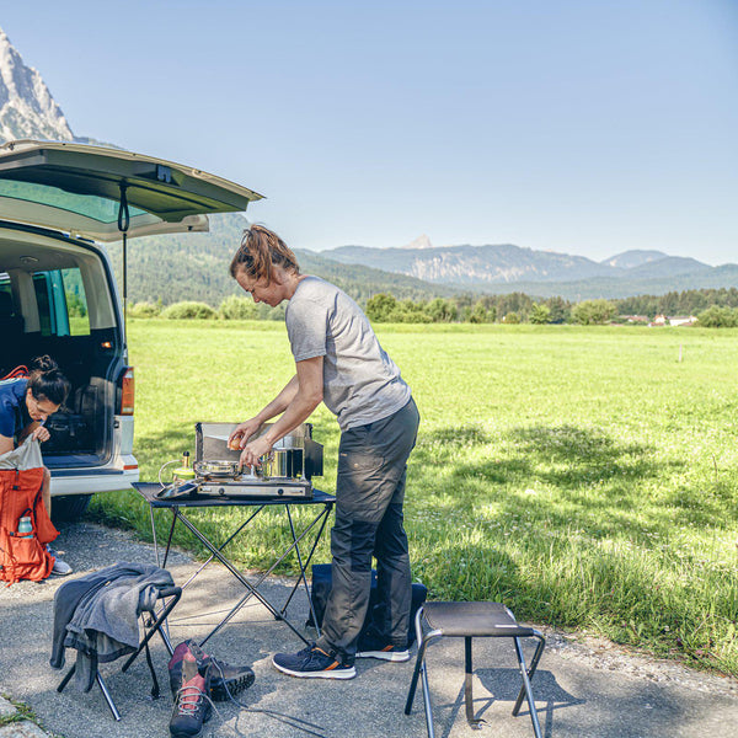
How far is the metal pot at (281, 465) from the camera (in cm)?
360.7
